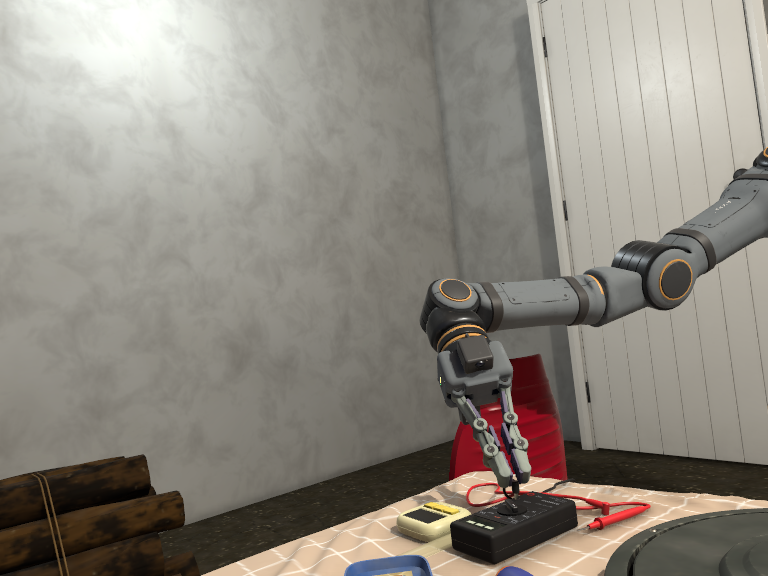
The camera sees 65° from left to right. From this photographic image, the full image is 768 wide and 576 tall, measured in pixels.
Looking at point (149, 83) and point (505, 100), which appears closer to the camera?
point (149, 83)

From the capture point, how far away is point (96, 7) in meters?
2.17

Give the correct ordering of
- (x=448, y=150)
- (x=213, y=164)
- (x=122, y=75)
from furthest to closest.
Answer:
(x=448, y=150) → (x=213, y=164) → (x=122, y=75)

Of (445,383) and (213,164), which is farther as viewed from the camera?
(213,164)

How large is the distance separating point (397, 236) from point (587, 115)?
103.6 centimetres

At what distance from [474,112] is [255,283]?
4.950 feet

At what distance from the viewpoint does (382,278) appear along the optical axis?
9.587ft

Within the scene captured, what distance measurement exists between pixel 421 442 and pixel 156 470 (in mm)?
1304

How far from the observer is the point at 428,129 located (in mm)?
3251

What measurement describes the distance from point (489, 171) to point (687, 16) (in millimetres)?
1118

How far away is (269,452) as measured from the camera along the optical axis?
242.9 centimetres

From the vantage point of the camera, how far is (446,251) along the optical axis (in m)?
3.24

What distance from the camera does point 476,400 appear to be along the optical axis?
677mm

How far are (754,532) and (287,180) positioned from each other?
93.51 inches

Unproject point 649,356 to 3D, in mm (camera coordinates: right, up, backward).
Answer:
(1063, -274, -2408)

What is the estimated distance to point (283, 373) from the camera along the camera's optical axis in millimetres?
2510

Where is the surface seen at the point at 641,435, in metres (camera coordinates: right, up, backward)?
(1.048, -0.600, -2.449)

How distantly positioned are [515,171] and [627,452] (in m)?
1.39

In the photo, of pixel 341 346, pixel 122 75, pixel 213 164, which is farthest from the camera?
pixel 341 346

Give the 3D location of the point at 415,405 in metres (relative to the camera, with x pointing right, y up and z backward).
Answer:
(0.156, -0.581, -2.973)

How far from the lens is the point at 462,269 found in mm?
3268

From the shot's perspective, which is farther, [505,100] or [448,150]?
[448,150]

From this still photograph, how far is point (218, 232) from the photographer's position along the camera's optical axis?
2.39 meters
